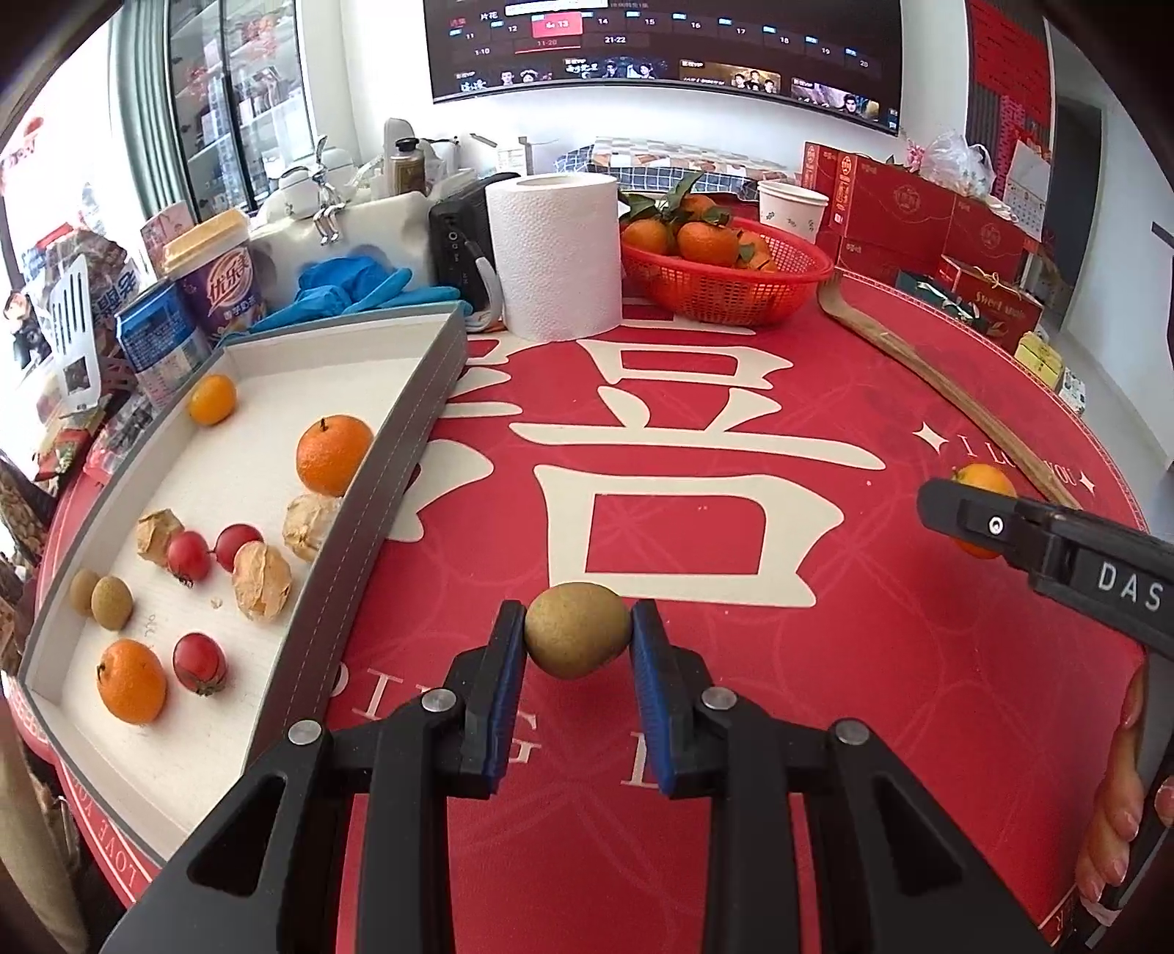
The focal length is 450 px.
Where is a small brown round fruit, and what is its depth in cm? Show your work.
Position in the image: (577, 624)
Opposite edges: (551, 587), (599, 667)
Size in pixels = √((599 - 551)² + (667 - 587)²) = 93 px
Physical size ≈ 2.3 cm
Distance from the camera = focal length · physical size / size in pixels = 450 · 2.3 / 93 = 11.1 cm
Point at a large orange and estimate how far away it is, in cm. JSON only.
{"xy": [332, 452], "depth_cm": 16.4}
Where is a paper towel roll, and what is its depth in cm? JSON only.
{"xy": [556, 233], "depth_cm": 21.1}
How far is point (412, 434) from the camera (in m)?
0.18
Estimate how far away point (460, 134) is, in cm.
135.6
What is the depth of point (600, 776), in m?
0.11
